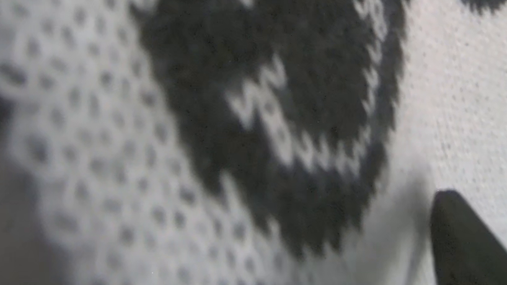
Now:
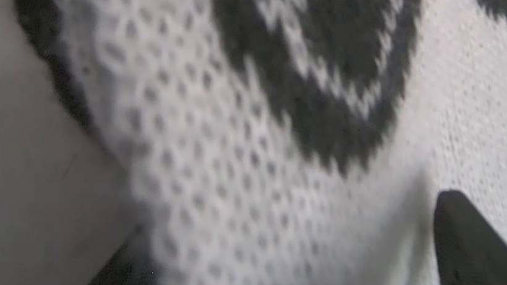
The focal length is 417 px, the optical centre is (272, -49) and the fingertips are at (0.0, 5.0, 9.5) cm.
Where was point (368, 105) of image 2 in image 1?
[359, 158]
